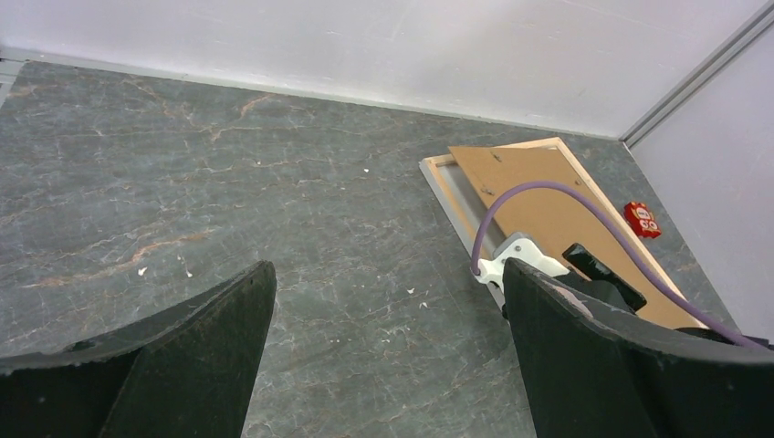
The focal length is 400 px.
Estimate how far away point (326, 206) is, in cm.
55.0
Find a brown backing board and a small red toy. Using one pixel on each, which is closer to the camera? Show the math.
Brown backing board: at (544, 213), depth ≈ 64.3 cm
Small red toy: at (641, 219), depth ≈ 73.0 cm
Comparison: 64.3 < 73.0
Closer: brown backing board
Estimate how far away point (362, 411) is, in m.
0.422
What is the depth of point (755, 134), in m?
0.702
